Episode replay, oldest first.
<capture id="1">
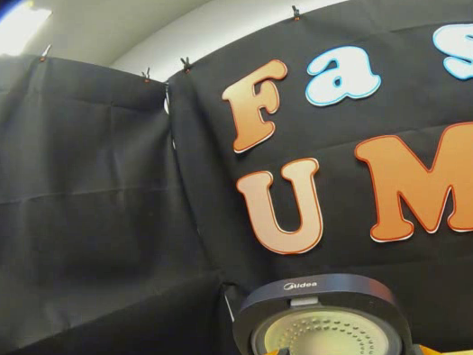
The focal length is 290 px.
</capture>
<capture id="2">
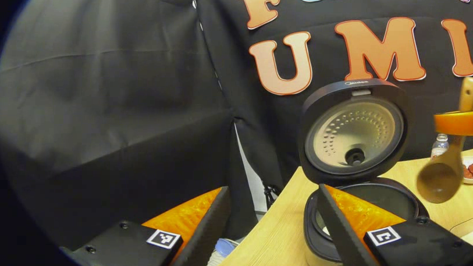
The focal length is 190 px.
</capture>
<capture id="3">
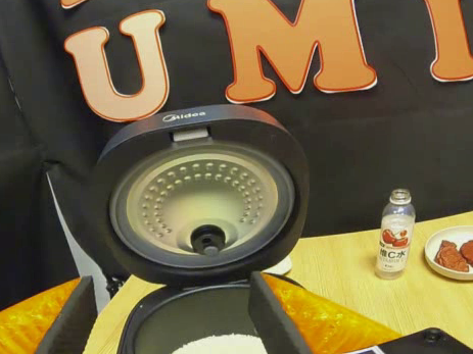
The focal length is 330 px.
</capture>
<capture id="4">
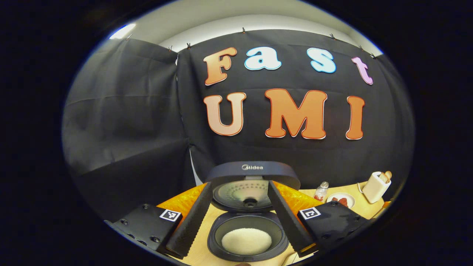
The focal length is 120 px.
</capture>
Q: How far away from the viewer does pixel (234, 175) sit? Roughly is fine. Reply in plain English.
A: Its depth is about 197 millimeters.
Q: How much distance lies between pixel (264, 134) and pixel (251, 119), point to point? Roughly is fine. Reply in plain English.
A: It comes to 128 millimeters.
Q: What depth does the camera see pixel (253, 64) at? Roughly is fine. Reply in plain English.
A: 629 millimeters or so.
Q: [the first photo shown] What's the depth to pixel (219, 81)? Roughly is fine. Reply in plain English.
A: The depth is 1156 millimeters.
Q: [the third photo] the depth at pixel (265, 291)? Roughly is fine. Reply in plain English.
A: Close to 137 millimeters.
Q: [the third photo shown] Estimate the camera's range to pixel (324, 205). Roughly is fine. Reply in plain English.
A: About 799 millimeters from the camera.
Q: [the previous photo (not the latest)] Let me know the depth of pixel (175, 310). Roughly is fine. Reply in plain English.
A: Roughly 391 millimeters from the viewpoint.
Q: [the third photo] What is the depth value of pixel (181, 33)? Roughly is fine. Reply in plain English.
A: It's roughly 710 millimeters from the lens.
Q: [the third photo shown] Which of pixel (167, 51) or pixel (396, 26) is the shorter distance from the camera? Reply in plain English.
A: Pixel (396, 26) is nearer.
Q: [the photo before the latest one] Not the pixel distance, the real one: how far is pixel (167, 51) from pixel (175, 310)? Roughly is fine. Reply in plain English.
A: Estimated: 656 millimeters.
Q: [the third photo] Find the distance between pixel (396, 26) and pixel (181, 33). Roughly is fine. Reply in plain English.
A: Best guess: 521 millimeters.
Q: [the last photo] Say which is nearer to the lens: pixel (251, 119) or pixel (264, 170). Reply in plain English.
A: Closer: pixel (264, 170)
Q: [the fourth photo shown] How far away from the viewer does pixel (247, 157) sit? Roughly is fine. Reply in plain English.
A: 765 millimeters from the camera.
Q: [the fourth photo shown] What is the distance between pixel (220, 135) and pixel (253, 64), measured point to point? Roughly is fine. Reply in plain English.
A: About 605 millimeters apart.
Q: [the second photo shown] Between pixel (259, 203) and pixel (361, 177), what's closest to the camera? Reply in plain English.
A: Pixel (361, 177) is closer to the camera.
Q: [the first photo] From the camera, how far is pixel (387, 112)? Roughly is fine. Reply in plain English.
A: It's 681 millimeters away.
